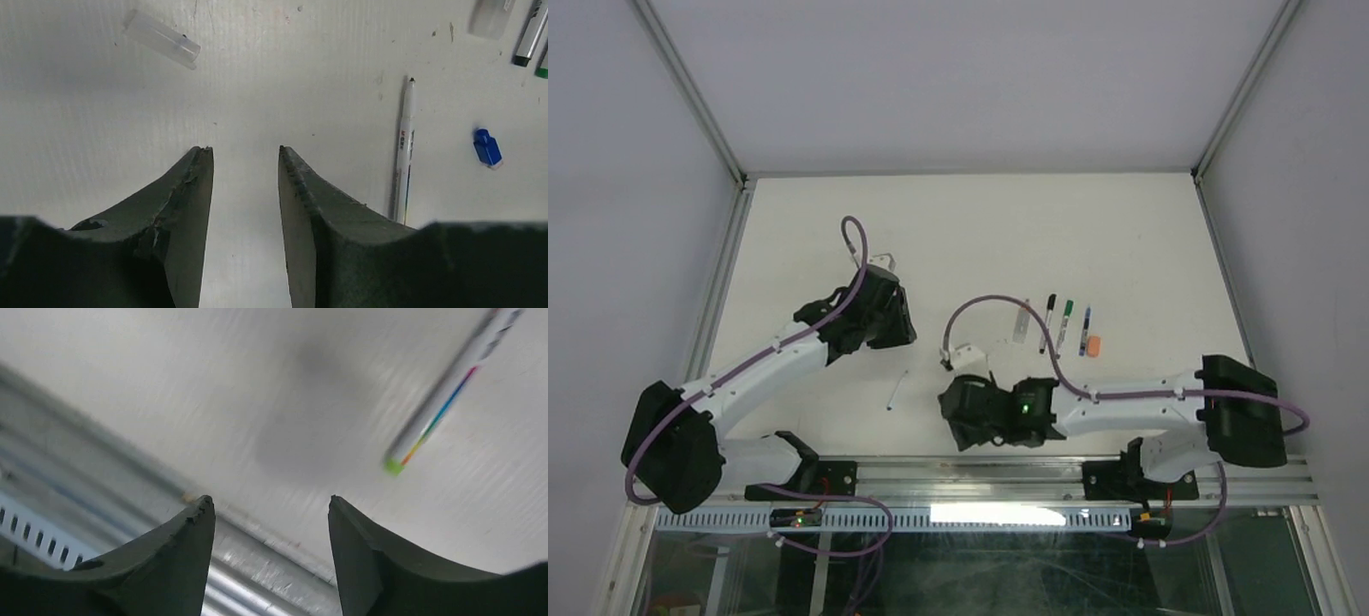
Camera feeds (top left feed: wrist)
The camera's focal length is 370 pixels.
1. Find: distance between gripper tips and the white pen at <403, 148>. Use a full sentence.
The white pen at <403, 148> is located 186 millimetres from the end effector's fingertips.
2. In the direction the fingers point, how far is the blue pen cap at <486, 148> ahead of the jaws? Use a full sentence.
Depth-wise, along the approach, the blue pen cap at <486, 148> lies in front of the fingers by 93 millimetres.
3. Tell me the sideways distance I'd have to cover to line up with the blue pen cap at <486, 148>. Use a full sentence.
The off-center distance of the blue pen cap at <486, 148> from the gripper centerline is 200 millimetres right.
